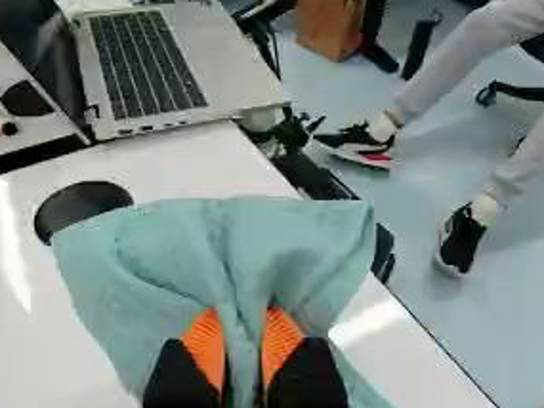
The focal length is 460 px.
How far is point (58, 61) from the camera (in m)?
0.51
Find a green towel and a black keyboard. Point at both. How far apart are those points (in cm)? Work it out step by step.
Green towel: pixel (142, 267), depth ≈ 17.0 cm
Black keyboard: pixel (147, 77), depth ≈ 54.5 cm
Offset in the image plane ≈ 22.4 cm
Depth offset = 54.5 - 17.0 = 37.5 cm
Distance = √(offset in the image plane² + depth offset²) = √(22.4² + 37.5²) = 43.7 cm
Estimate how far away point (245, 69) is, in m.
0.56
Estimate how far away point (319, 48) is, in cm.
219.6
